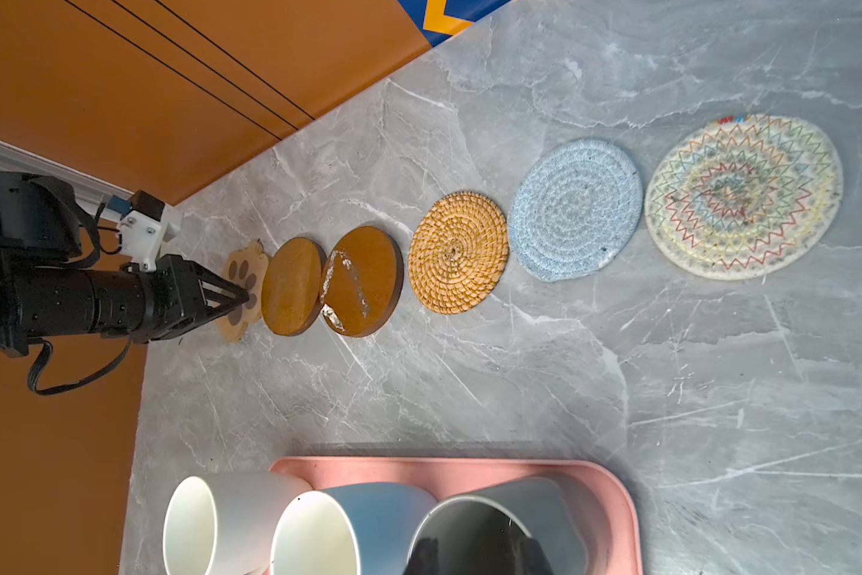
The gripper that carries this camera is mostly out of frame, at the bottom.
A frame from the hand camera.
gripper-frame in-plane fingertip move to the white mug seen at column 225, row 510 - Left by 7.8in; down by 6.8in.
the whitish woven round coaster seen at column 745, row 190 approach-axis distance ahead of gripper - 7.9in.
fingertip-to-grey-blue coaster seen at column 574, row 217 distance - 10.3in.
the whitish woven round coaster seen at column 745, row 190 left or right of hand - Right.
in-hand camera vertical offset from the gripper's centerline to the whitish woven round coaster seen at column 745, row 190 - Up by 1.8in.
